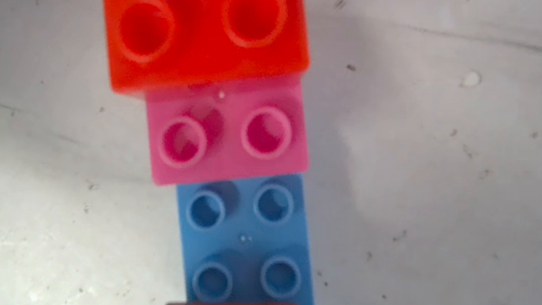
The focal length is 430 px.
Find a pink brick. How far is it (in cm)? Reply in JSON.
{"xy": [228, 130], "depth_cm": 8.4}
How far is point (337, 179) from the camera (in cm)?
12.2
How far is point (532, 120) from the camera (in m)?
0.118
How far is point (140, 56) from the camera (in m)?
0.064
